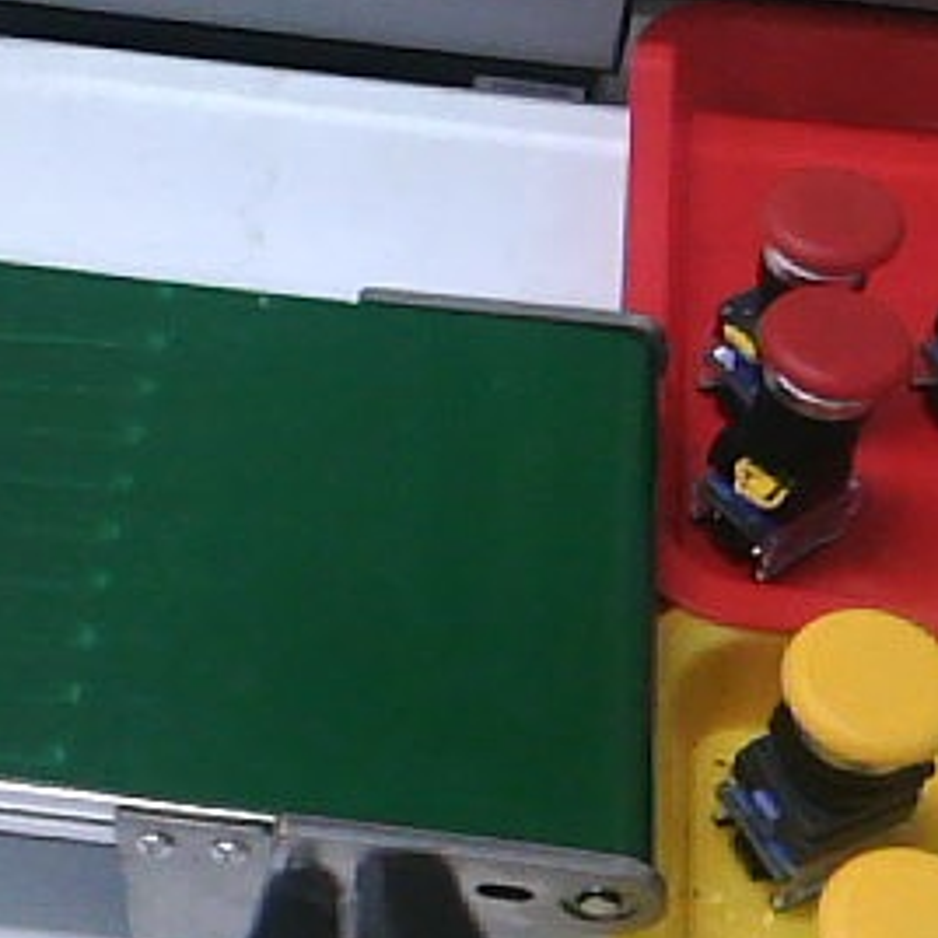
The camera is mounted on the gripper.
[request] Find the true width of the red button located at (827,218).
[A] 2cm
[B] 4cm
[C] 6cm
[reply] [B]
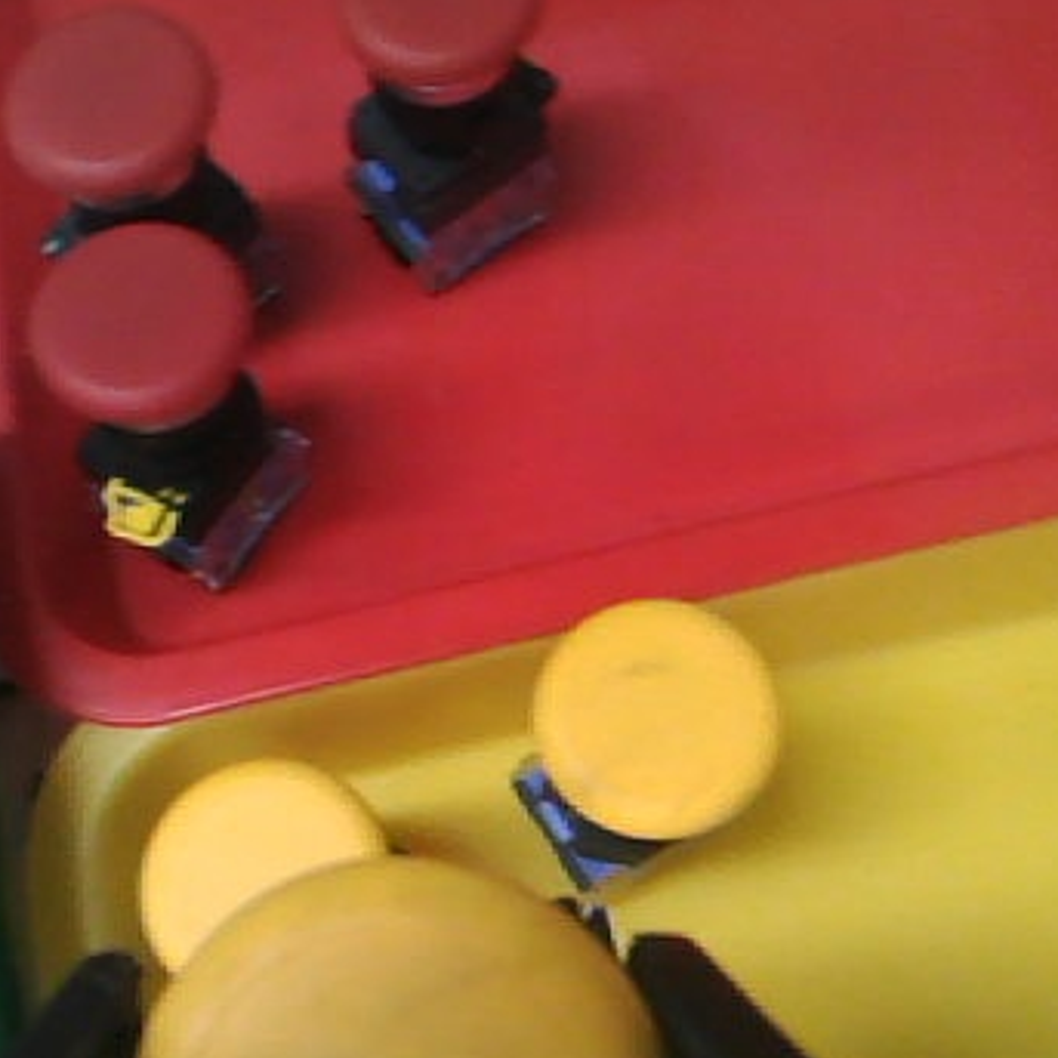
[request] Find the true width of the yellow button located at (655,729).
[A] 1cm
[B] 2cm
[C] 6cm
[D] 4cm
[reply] [D]
